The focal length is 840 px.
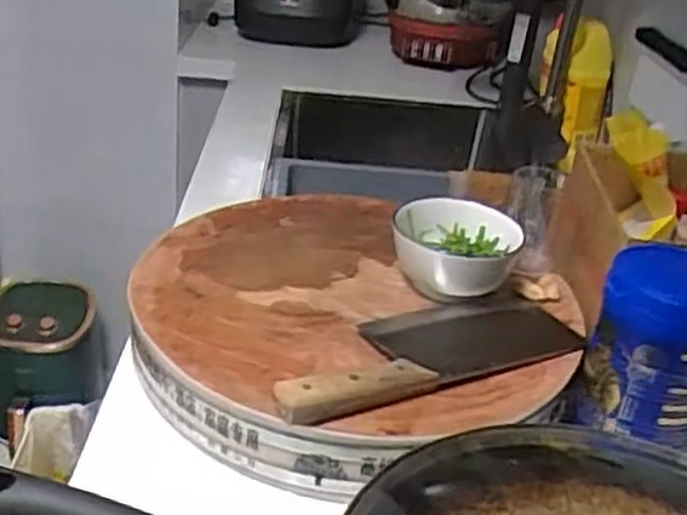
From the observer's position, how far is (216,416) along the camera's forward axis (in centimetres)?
68.2

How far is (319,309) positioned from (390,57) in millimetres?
1376

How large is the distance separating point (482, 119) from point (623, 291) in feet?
3.701

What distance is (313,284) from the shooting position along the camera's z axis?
84.8cm

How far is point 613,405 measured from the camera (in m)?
0.735

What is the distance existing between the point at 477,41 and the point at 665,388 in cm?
147.0

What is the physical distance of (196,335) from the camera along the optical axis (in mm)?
736

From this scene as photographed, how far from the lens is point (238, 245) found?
91.8 cm

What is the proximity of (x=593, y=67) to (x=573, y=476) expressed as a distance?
3.109ft

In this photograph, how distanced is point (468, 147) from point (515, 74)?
0.186 m

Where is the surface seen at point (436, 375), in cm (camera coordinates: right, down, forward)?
(7.6, 9.7, 70.4)

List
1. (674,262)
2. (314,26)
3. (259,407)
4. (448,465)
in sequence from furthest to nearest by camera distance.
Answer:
1. (314,26)
2. (674,262)
3. (259,407)
4. (448,465)

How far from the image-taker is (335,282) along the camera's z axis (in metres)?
0.856

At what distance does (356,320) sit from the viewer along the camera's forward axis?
792mm

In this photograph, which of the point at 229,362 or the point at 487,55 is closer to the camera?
the point at 229,362

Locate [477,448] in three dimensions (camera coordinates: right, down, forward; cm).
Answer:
(8.1, 11.7, 52.4)

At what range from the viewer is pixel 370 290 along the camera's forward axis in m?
0.852

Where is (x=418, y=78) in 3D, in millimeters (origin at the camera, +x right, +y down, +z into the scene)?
(176, -424, 1996)

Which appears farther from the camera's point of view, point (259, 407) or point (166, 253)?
point (166, 253)

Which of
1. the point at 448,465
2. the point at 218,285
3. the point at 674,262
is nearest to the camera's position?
the point at 448,465

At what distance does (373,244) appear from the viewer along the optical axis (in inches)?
37.24

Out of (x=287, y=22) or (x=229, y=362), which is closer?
(x=229, y=362)

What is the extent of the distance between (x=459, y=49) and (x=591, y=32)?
796mm
